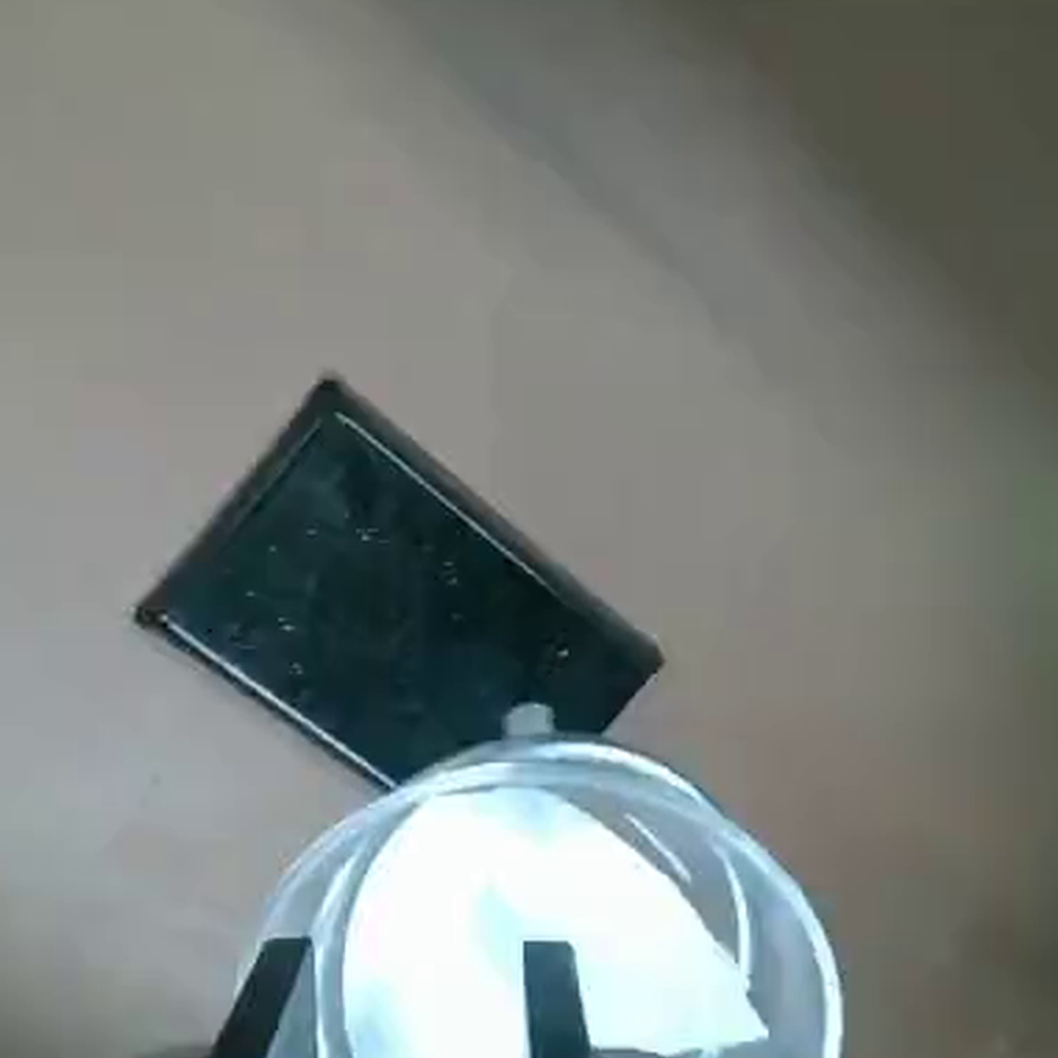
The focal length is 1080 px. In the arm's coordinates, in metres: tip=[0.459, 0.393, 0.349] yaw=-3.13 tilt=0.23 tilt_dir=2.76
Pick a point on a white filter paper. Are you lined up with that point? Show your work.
White filter paper: at (483, 945)
Where the gripper would land: (404, 924)
Error right in the image ≈ 0.012 m
Error up in the image ≈ -0.003 m
Image right, in the arm's axes = (cos(yaw), sin(yaw)) = (cos(-3.13), sin(-3.13)) = (-1.000, -0.012)
Image up, in the arm's axes = (-sin(yaw), cos(yaw)) = (0.012, -1.000)
Move = error right · image right + error up · image up = 0.012 · (-1.000, -0.012) + (-0.003) · (0.012, -1.000) = (-0.012, 0.003) m
Goal = tip + move = (0.459, 0.393) + (-0.012, 0.003) = (0.447, 0.396) m
Distance to move = √((-0.012)² + 0.003²) = 0.012 m
Lined up (within 0.02 m)? 0.012 < 0.02, so yes
